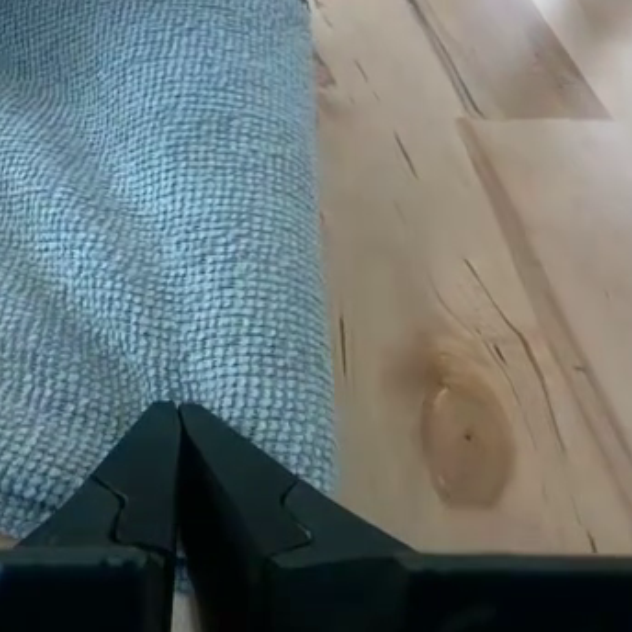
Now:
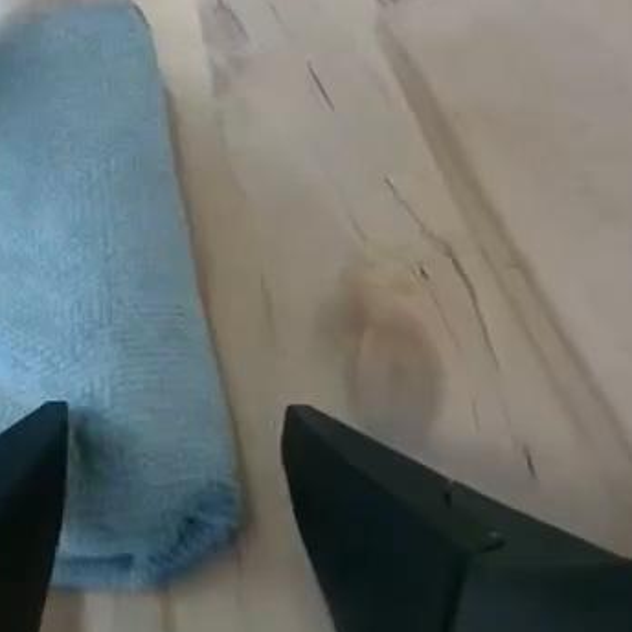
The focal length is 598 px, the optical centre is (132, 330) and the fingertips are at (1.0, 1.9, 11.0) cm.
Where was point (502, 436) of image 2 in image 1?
[569, 519]
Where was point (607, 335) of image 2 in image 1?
out of view
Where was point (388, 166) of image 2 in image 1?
[468, 246]
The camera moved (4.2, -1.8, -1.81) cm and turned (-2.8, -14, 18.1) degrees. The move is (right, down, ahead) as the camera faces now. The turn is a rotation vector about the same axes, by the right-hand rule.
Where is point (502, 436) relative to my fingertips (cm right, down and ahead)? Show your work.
Match in image 1: (569, 519)
Lens distortion: small
With the camera's turn undone = (569, 519) rotated by (2.8, 14, -18.1) degrees = (888, 326)
Parallax in x = 888 − 502 = 386 px
Pixels from centre = 888 − 132 = 756 px
Depth = (focal length × move right − pixels from centre × move ahead) ÷ parallax = (598 × 4.2 − 756 × (-1.81)) ÷ 386 = (2511.6 − (-1368.36)) ÷ 386 = 3879.96 ÷ 386 = 10.1 cm
Right of the camera = (x − centre x) × depth ÷ focal length = (502 − 132) × 10.1 ÷ 598 = 6.2 cm
Down from the camera = (y − centre y) × depth ÷ focal length = (436 − 330) × 10.1 ÷ 598 = 1.8 cm
From the fingertips = (right, down, depth) − fingertips = (6.2, 1.8, 10.1) − (1.0, 1.9, 11.0) = (5.2, -0.1, -0.9) cm
Would closing now pinch that exact spot? no
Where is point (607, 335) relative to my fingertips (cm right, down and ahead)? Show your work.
Match in image 1: out of view, so can't triangulate
Estimated depth ≈ 10.0 cm
Right of the camera ≈ 8.1 cm
Down from the camera ≈ 0.1 cm
From the fingertips = (right, down, depth) − fingertips = (8.1, 0.1, 10.0) − (1.0, 1.9, 11.0) = (7.1, -1.8, -1.0) cm
Would closing now pinch that exact spot? no
